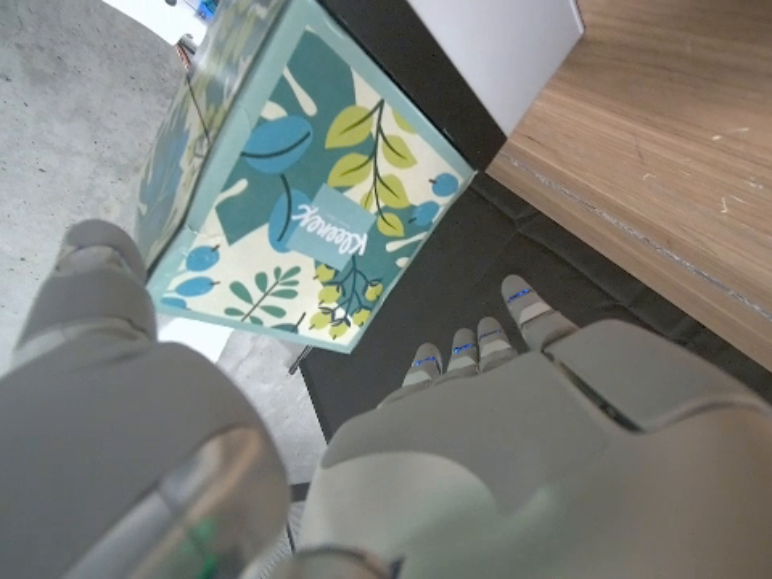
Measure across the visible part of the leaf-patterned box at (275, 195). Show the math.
Actual size ≈ 12.4 cm
Edges: (190, 318), (371, 58)
Size in the image = √((371 - 190)² + (318 - 58)²) = 317 px
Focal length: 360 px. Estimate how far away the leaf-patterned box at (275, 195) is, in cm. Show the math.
Depth = focal length · actual size / size in the image = 360 · 12.4 / 317 = 14.1 cm
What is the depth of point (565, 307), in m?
0.717
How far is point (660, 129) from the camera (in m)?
0.206
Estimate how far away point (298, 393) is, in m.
1.353
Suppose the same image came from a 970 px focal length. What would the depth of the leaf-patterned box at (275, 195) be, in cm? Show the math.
Depth = focal length · actual size / size in the image = 970 · 12.4 / 317 = 37.9 cm
